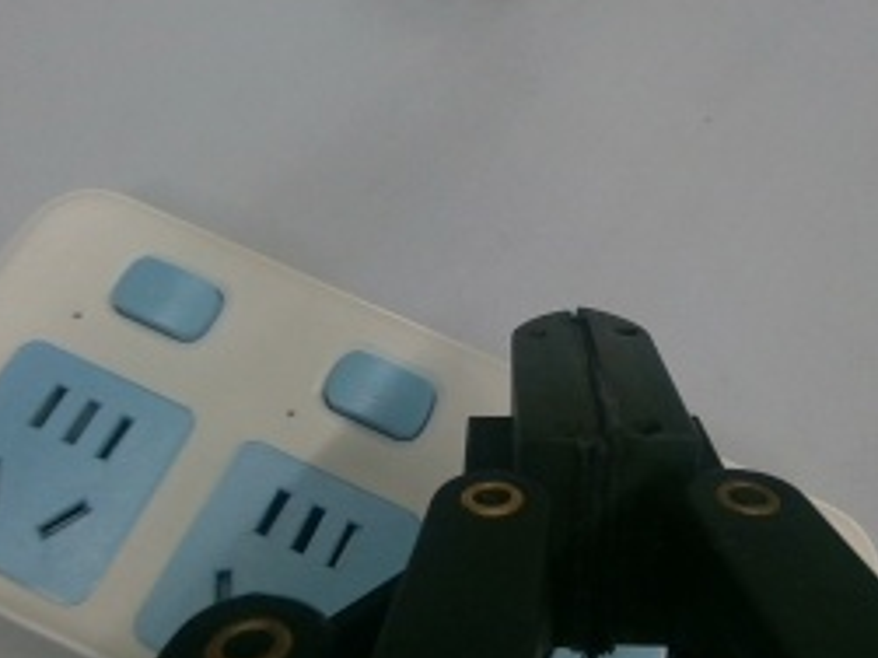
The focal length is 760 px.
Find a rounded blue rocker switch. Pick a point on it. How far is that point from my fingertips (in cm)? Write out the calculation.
Where the fingertips would meet: at (568, 376), depth ≈ 11.4 cm
Rounded blue rocker switch: at (166, 292), depth ≈ 13.6 cm
Forward = object depth − fingertip depth = 13.6 − 11.4 = 2.2 cm
Right of the fingertips ≈ -7.0 cm
Down from the fingertips ≈ -1.4 cm
Distance = √(forward² + right² + down²) = √(2.2² + (-7.0)² + (-1.4)²) = 7.5 cm
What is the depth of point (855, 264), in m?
0.19
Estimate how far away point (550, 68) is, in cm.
20.3
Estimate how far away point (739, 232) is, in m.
0.19
